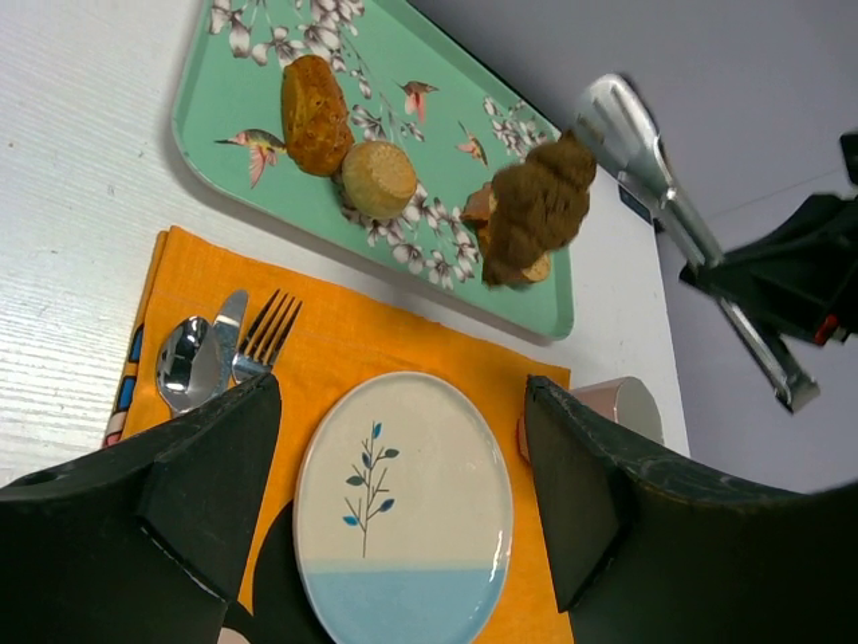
| end effector lateral offset to the spoon near [189, 372] (cm) | 12.7 to the left |
| the fork near [260, 348] distance (gripper tips) (cm) | 21.7 |
| the spoon near [189, 372] range from camera (cm) | 30.1 |
| the knife near [228, 322] depth along approach from the jaw tips (cm) | 13.2 |
| L/R offset from the fingertips to the knife near [228, 322] (cm) | 11.7 to the left |
